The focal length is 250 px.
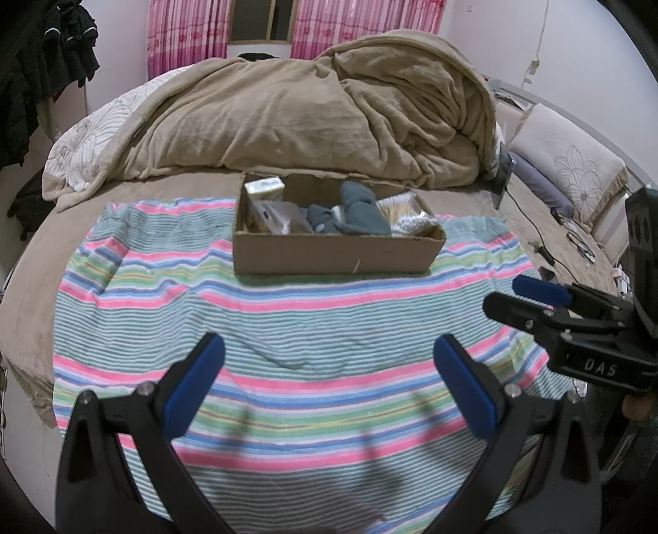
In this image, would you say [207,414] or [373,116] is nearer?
[207,414]

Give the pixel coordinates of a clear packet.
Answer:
[279,217]

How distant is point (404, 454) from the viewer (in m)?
0.184

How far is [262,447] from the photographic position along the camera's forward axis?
0.161 metres

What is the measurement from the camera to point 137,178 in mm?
429

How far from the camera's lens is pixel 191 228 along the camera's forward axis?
32.2 cm

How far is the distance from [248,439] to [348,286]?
20.0 cm

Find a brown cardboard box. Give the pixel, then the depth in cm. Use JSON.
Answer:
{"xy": [329, 253], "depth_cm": 27.2}

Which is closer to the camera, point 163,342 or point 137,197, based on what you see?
point 163,342

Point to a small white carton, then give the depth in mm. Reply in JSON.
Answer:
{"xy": [265, 188], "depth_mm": 285}

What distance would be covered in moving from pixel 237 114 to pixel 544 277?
0.770 m

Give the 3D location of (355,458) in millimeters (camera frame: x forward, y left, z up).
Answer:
(178, -25, -174)

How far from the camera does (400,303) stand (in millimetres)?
290

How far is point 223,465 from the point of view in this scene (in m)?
0.133

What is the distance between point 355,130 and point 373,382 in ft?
1.533

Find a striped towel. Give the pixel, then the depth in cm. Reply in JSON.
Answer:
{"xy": [287, 328], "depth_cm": 24.9}

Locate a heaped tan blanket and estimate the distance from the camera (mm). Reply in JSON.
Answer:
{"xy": [309, 107], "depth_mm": 441}

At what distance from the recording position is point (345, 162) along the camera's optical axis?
50.3 cm

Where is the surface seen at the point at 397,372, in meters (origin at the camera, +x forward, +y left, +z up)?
(0.246, -0.075, -0.114)

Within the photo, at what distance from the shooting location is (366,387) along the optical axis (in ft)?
0.763

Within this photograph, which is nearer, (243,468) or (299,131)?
(243,468)

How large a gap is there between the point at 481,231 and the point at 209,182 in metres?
0.564
